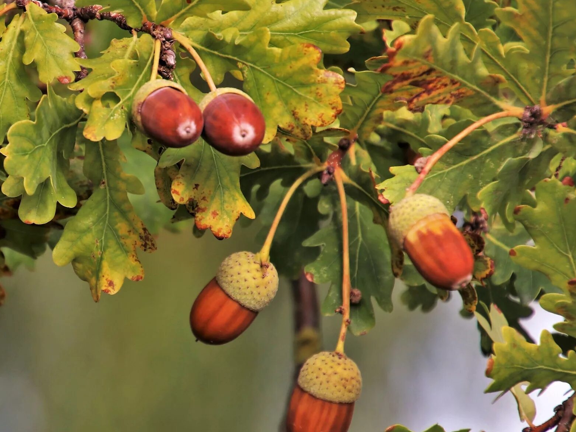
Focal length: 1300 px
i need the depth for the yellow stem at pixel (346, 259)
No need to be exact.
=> 12 inches
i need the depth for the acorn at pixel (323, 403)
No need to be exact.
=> 12 inches
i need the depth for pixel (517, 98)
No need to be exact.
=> 13 inches
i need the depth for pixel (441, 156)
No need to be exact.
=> 12 inches
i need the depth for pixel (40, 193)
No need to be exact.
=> 12 inches
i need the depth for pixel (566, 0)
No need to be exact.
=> 12 inches
